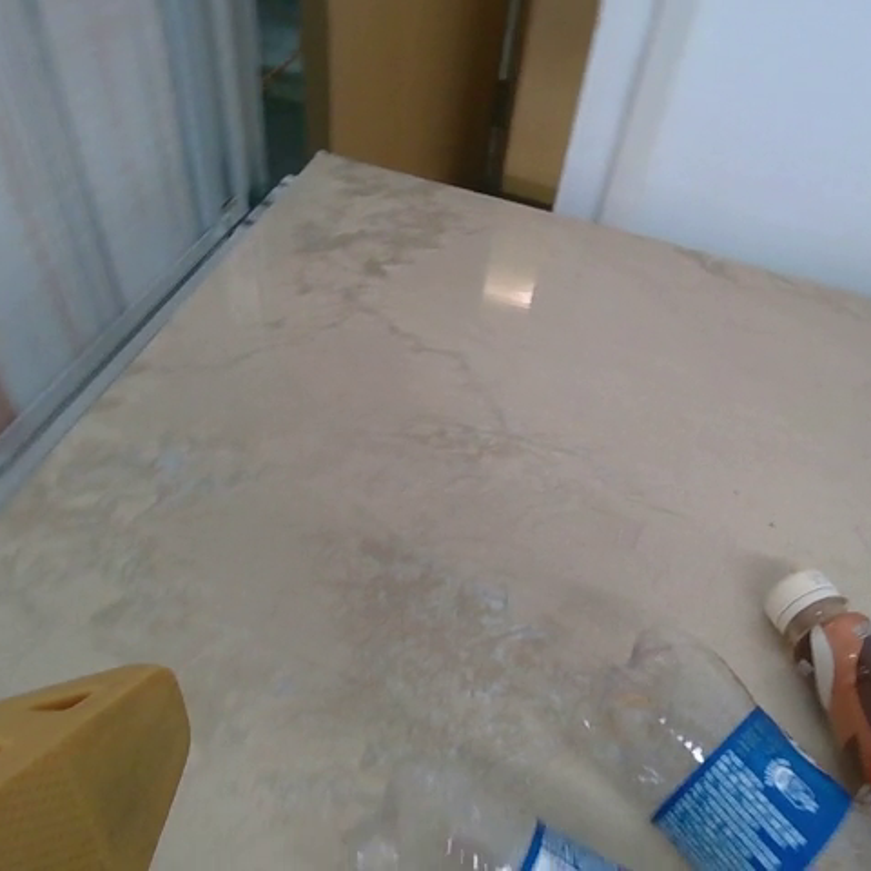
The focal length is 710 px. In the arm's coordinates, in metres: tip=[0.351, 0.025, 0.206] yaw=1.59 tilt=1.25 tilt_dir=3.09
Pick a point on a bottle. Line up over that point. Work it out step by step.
Bottle: pixel (835, 648)
Going straight down, the gripper lands: below the picture
Offset right in the picture ≈ 0.160 m
Offset up in the picture ≈ 0.102 m
Picture right, in the arm's axes = (cos(yaw), sin(yaw)) = (cos(1.59), sin(1.59)) = (-0.019, 1.000)
Picture up, in the arm's axes = (-sin(yaw), cos(yaw)) = (-1.000, -0.019)
Move = offset right · picture right + offset up · picture up = 0.160 · (-0.019, 1.000) + 0.102 · (-1.000, -0.019) = (-0.105, 0.158) m
Goal = tip + move = (0.351, 0.025) + (-0.105, 0.158) = (0.246, 0.183) m
Distance to move = √((-0.105)² + 0.158²) = 0.190 m
Lined up before the move (within 0.02 m)? 0.190 ≥ 0.02, so no
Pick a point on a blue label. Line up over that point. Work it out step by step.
Blue label: pixel (759, 806)
Going straight down, the gripper lands: below the picture
Offset right in the picture ≈ 0.101 m
Offset up in the picture ≈ 0.032 m
Picture right, in the arm's axes = (cos(yaw), sin(yaw)) = (cos(1.59), sin(1.59)) = (-0.019, 1.000)
Picture up, in the arm's axes = (-sin(yaw), cos(yaw)) = (-1.000, -0.019)
Move = offset right · picture right + offset up · picture up = 0.101 · (-0.019, 1.000) + 0.032 · (-1.000, -0.019) = (-0.034, 0.100) m
Goal = tip + move = (0.351, 0.025) + (-0.034, 0.100) = (0.317, 0.125) m
Distance to move = √((-0.034)² + 0.100²) = 0.106 m
Lined up before the move (within 0.02 m)? 0.106 ≥ 0.02, so no
